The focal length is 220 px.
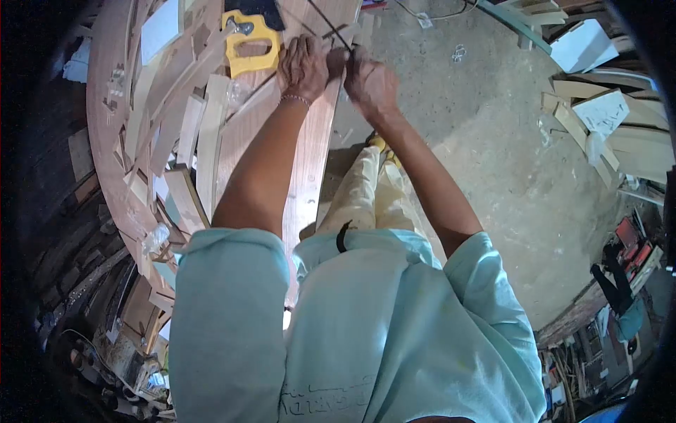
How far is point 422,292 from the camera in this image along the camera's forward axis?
9.01 inches

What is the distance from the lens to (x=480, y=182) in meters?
1.13

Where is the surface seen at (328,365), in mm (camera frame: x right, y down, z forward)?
(-16, 108, 133)

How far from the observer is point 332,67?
10.94 inches

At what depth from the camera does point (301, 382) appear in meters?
0.12

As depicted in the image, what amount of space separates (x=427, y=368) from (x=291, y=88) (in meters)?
0.37

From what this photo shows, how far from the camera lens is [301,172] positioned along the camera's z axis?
398mm

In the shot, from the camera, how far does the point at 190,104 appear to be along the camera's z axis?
282mm

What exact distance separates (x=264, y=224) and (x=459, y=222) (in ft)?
0.75

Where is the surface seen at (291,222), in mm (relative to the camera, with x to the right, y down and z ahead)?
(-130, 8, 474)

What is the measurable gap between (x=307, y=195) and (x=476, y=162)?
1.05m

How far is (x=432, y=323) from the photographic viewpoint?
0.18 meters

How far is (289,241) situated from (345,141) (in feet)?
2.51

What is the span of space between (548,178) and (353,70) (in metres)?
1.55

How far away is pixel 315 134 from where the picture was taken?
0.35 metres

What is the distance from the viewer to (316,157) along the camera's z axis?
375mm

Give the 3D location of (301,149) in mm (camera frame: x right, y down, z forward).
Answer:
(-87, -125, 370)
